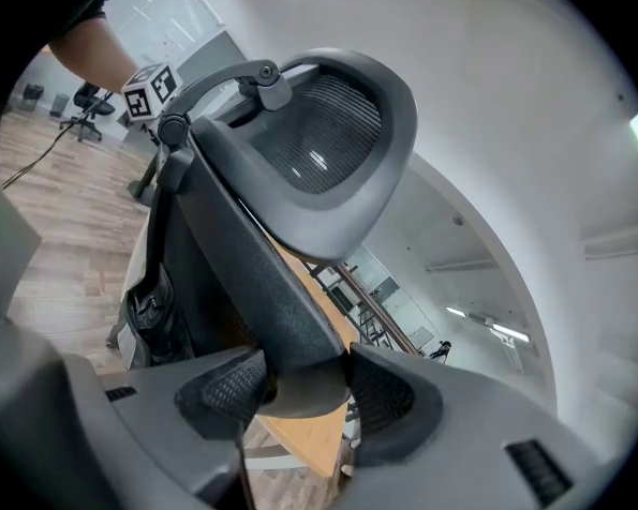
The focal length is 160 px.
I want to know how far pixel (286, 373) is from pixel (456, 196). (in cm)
177.6 centimetres

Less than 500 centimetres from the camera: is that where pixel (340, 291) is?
nope

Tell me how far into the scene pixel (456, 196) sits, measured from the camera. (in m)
1.189 metres

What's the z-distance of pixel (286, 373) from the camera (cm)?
11.2 centimetres

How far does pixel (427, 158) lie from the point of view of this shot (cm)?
123.1 centimetres

